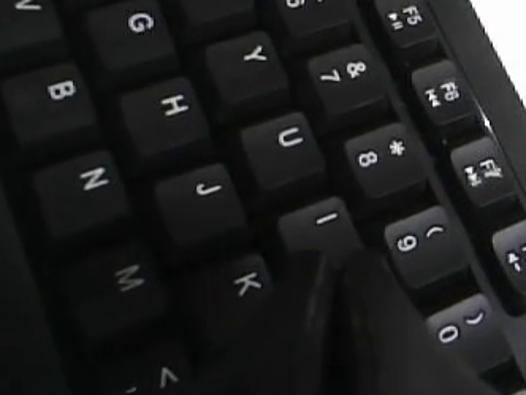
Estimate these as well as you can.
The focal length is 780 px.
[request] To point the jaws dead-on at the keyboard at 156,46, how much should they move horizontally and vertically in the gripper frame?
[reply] 1.4 in left, 1.4 in up
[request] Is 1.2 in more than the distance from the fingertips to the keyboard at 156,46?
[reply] no
